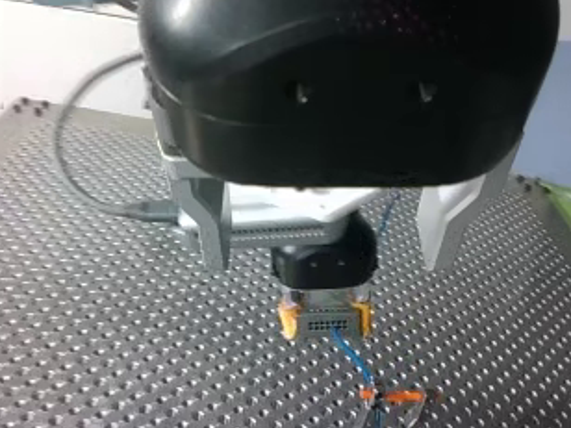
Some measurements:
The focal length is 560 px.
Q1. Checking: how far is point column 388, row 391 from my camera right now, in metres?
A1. 0.461 metres.

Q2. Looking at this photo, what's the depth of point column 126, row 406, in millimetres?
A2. 424 millimetres.

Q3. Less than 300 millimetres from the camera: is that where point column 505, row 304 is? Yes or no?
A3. No.

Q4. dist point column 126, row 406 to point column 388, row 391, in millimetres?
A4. 208 millimetres.

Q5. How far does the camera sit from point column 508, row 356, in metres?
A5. 0.538 metres.

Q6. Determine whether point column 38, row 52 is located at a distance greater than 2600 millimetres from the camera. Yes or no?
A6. No.

